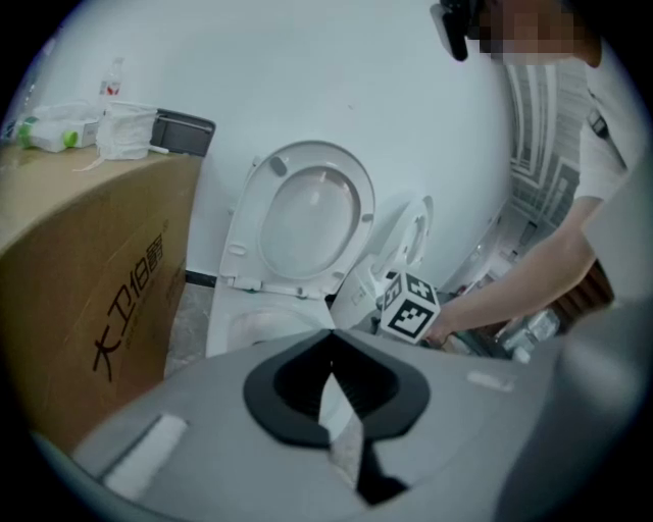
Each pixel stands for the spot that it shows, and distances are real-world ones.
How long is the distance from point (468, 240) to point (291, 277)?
2489mm

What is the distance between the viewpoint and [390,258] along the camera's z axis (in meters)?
0.749

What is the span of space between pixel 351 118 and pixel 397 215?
613mm

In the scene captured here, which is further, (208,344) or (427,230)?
(427,230)

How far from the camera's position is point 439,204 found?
3.289 feet

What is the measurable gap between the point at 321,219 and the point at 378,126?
55.6 centimetres

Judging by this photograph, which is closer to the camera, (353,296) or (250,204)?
(250,204)

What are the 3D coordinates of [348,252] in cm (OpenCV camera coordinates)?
(6.3, -1.4, 46.1)

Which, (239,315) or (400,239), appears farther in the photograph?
(400,239)

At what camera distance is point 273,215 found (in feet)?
1.083

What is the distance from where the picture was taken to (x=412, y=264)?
0.925 meters

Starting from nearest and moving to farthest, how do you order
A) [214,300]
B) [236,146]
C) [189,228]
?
[214,300], [236,146], [189,228]

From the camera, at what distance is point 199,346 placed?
1.634 feet

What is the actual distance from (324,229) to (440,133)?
0.975 meters

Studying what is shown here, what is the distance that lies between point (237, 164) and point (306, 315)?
58.9 centimetres

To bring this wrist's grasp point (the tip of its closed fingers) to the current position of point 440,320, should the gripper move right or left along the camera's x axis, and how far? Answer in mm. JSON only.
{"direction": "right", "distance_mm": 180}

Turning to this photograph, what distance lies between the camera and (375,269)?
2.655 ft

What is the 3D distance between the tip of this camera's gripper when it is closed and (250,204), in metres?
0.290

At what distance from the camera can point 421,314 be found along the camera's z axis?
0.623ft

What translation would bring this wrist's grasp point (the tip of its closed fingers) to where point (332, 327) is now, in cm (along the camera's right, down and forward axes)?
(0.7, 17.7, 36.1)

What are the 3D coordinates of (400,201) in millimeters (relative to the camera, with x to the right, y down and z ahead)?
(436, -334, 841)

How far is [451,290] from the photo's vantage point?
2.964m

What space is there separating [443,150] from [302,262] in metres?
1.098

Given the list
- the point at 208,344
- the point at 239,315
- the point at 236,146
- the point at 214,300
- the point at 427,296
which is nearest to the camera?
the point at 427,296

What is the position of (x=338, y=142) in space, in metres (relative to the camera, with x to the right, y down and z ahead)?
(0.043, -0.467, 0.538)

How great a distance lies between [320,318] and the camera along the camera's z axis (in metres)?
0.482

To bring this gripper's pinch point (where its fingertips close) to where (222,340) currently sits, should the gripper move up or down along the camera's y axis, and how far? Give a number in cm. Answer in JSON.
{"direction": "down", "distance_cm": 12.4}
